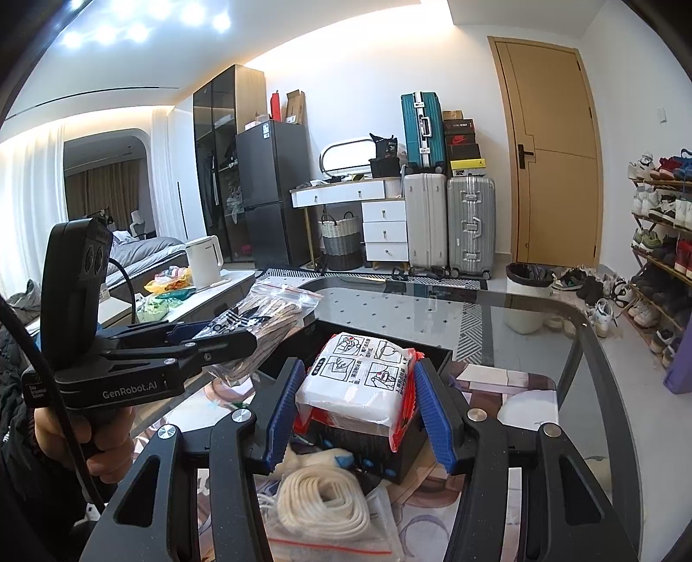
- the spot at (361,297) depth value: 2.0 ft
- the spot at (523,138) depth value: 5.2 ft
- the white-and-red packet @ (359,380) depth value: 0.4 ft
